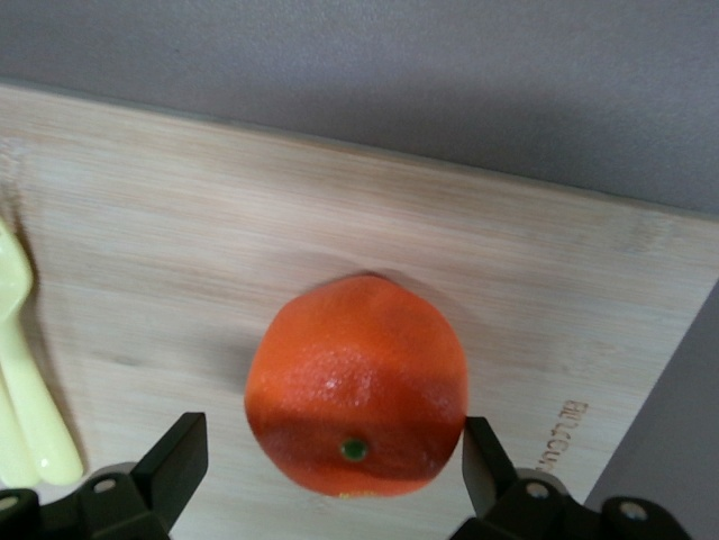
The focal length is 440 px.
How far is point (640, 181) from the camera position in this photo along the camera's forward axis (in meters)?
0.156

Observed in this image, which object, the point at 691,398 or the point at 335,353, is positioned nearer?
the point at 335,353

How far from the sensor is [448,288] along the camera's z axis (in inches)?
6.53

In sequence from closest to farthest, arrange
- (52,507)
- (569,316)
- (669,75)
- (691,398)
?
(52,507), (669,75), (569,316), (691,398)

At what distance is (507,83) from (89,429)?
0.782 ft

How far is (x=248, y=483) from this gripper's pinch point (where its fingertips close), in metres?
0.085

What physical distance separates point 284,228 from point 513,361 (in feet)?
0.348

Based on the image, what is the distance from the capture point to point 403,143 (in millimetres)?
155

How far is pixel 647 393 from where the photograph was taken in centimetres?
18.0

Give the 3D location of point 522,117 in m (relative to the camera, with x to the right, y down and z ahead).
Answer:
(0.055, -0.054, 0.149)

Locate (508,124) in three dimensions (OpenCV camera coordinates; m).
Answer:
(0.051, -0.052, 0.151)

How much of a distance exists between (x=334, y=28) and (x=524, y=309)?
0.121 m

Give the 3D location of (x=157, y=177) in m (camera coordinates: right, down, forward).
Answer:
(-0.074, -0.035, 0.156)

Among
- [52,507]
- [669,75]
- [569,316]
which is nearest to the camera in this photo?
[52,507]

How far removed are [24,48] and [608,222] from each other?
0.212m

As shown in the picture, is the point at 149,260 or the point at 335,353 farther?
the point at 149,260

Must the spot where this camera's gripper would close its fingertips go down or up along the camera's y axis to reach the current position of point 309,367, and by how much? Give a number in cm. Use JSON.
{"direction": "up", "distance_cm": 3.5}

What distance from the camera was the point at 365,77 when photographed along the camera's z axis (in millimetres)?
147

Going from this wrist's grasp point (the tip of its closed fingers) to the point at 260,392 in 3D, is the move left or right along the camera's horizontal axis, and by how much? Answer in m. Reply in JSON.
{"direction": "left", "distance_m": 0.022}

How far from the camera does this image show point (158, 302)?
17.7 centimetres

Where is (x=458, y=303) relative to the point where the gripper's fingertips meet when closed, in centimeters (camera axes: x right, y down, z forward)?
(4.7, -5.1, 0.4)

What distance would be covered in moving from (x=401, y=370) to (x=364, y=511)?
0.437 feet

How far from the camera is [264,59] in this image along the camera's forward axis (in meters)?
0.147

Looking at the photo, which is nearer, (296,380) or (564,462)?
(296,380)

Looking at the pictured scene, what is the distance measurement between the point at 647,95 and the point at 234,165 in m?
0.142

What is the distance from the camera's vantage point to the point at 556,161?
154 mm

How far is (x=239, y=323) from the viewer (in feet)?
0.587
